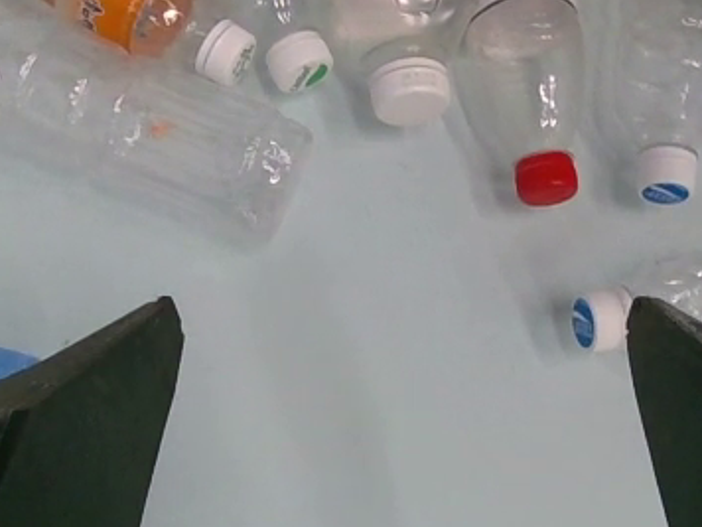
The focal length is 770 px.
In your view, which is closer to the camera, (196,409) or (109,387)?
(109,387)

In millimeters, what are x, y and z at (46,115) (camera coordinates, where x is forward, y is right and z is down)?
(342, -132, -65)

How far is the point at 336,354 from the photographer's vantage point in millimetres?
380

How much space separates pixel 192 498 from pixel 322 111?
205mm

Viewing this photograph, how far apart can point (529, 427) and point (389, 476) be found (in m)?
0.07

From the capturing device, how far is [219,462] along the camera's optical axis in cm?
35.8

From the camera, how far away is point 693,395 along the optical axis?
10.9cm

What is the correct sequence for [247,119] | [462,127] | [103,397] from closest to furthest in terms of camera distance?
[103,397]
[247,119]
[462,127]

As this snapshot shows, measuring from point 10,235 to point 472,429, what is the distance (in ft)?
0.78

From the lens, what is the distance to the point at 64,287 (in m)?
0.37

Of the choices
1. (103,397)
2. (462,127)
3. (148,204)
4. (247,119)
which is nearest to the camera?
(103,397)

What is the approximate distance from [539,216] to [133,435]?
0.32 metres

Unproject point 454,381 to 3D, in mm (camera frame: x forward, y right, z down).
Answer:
(385, 52, 59)

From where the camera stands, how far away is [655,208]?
432 millimetres

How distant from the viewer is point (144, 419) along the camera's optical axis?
137 mm

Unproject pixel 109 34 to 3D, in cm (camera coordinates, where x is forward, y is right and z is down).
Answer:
(36.6, -11.3, -10.8)

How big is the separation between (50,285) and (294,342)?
11.6 centimetres

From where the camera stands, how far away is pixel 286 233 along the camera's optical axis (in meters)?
0.40

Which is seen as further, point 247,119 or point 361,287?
point 361,287

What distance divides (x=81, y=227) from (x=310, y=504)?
0.17 meters

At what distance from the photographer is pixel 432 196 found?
413 millimetres

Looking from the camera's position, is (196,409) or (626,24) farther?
(626,24)

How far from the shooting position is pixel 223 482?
1.167ft
